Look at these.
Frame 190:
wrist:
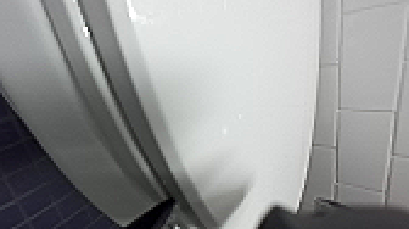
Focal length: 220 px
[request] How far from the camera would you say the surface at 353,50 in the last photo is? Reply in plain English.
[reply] Maybe 36.2 cm.
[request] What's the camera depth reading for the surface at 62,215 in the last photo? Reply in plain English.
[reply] 48.8 cm, roughly.
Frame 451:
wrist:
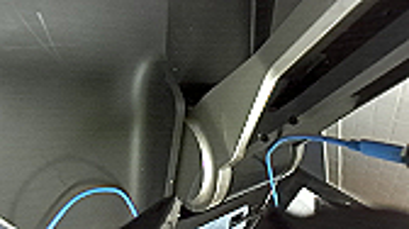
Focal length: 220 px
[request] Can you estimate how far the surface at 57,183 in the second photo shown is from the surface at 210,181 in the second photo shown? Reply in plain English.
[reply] I'd say 15.5 cm.
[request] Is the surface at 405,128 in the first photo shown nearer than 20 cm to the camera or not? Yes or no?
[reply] no
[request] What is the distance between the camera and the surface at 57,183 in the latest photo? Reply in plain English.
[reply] Somewhere near 21.9 cm.
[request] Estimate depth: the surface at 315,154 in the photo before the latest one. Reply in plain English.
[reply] Maybe 46.2 cm.
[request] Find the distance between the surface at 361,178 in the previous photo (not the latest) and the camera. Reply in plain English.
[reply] The depth is 42.5 cm.
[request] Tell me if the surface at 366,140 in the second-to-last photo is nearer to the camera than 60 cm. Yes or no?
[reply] yes
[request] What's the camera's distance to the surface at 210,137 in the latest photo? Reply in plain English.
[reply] That's 22.6 cm.
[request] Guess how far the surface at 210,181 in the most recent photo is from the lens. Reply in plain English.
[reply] Roughly 22.7 cm from the viewpoint.
